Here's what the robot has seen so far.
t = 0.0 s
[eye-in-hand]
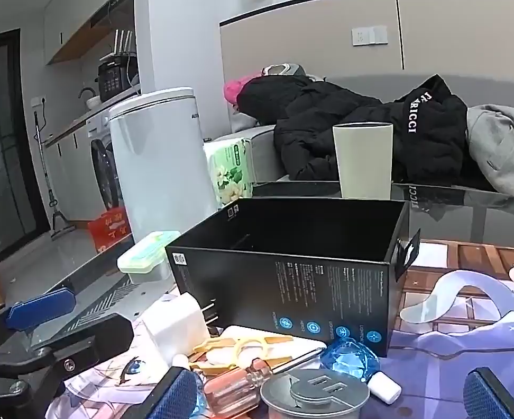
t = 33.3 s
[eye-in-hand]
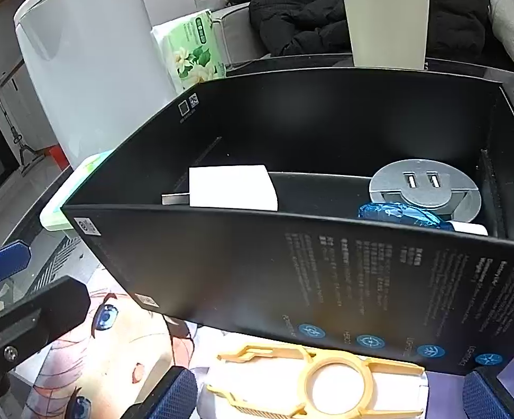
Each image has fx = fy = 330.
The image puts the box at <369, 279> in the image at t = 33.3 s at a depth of 3.0 in.
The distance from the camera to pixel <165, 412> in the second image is 3.3 in.
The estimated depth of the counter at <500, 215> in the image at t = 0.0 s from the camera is 15.1 in.
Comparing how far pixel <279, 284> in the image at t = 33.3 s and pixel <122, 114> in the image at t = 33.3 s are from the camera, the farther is pixel <122, 114> in the image at t = 33.3 s.
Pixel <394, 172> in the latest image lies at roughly 6.4 in from the camera.
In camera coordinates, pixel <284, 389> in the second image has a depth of 3.9 in.
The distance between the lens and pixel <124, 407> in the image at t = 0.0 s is 7.5 in.
